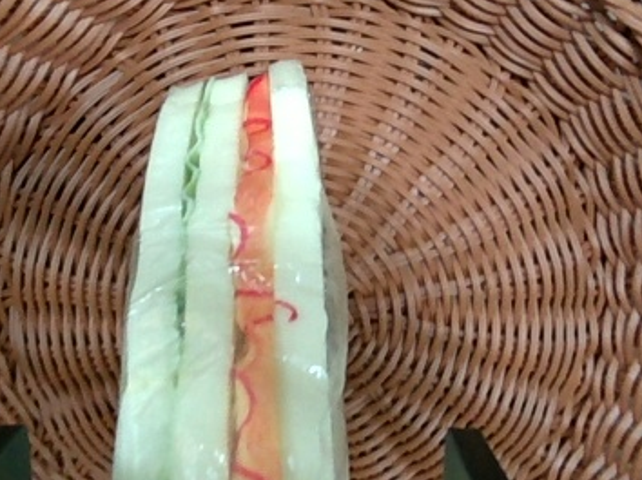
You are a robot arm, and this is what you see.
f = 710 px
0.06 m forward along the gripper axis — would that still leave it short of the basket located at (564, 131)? yes
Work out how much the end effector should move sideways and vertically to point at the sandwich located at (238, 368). left: 0.001 m; up: 0.018 m
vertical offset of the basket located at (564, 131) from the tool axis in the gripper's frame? up: 0.067 m
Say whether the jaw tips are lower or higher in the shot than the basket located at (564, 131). lower
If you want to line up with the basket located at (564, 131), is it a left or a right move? right
